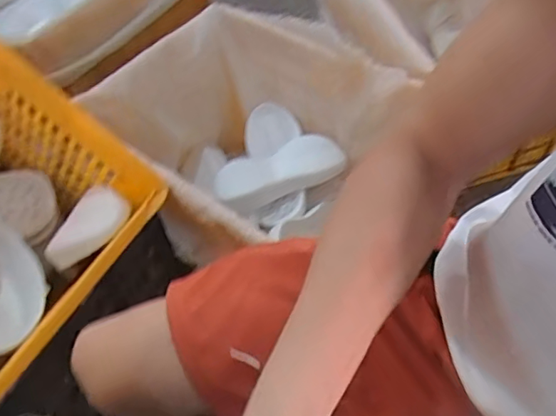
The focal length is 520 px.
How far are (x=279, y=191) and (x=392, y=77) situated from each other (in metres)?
0.363

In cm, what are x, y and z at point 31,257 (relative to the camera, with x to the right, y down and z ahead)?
(-38.7, 7.8, 81.8)

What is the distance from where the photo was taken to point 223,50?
1.230m

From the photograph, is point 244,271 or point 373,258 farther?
point 244,271

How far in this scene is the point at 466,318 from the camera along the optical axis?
0.420m

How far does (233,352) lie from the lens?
1.611 ft

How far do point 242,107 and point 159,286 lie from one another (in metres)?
0.577

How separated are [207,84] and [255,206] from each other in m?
0.320

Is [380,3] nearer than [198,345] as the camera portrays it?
No

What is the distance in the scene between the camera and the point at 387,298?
0.346 meters

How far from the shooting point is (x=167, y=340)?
526 millimetres

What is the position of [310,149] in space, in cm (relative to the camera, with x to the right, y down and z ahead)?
(7.5, -13.6, 120.8)

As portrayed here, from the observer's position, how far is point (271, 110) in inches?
52.69

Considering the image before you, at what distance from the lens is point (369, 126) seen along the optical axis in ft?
3.625

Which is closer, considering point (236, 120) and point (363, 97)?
point (363, 97)

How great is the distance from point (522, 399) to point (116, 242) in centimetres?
50.9

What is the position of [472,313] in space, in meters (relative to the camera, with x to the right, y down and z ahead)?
(0.154, 0.084, 0.415)

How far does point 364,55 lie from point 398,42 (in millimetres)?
694

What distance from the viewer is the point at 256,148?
1.337 metres

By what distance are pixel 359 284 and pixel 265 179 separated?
855mm

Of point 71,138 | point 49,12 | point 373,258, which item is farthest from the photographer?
point 49,12

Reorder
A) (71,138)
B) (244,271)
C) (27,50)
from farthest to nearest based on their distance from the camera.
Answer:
(27,50) → (71,138) → (244,271)

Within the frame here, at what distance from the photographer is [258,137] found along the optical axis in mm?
1340
